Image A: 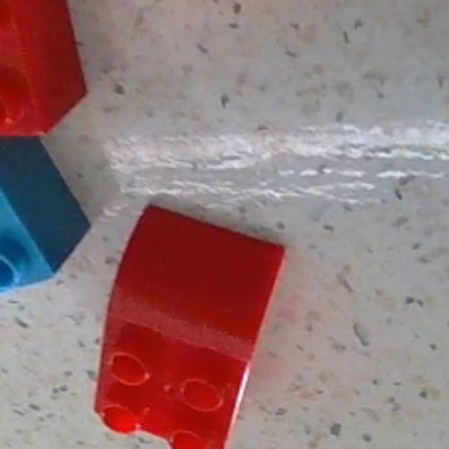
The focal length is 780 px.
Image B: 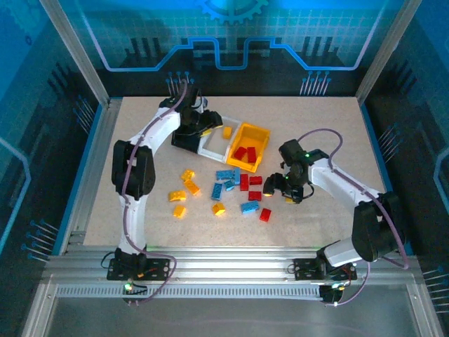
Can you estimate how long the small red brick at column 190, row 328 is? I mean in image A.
5.0 cm
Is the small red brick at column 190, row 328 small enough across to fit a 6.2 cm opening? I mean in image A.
yes
